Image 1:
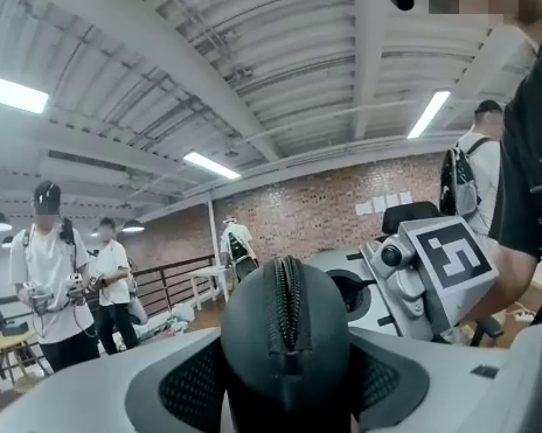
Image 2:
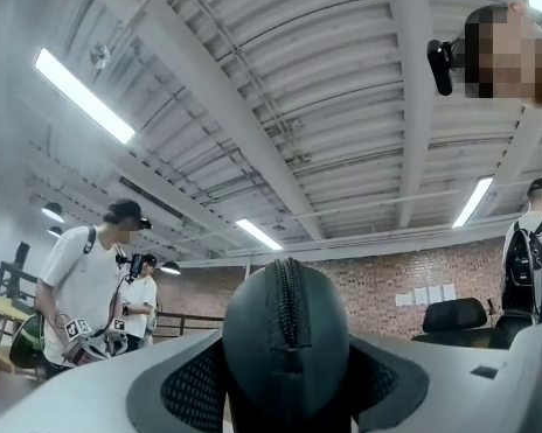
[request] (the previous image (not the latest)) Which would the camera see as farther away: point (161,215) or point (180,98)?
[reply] point (161,215)
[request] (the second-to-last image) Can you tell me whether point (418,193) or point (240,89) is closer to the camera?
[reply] point (240,89)
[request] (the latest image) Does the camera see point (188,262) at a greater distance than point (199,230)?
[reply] yes
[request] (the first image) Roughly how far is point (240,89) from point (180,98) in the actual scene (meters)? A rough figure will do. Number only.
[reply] 0.7
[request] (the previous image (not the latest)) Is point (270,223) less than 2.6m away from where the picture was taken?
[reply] no
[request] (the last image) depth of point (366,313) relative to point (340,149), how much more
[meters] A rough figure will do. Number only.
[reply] 0.8
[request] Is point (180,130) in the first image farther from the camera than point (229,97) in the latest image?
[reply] yes
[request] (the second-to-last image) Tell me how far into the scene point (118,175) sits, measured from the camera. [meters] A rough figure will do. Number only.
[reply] 2.6
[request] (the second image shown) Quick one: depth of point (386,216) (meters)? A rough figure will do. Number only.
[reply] 3.0
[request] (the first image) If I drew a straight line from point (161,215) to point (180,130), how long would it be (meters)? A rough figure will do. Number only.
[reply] 3.5
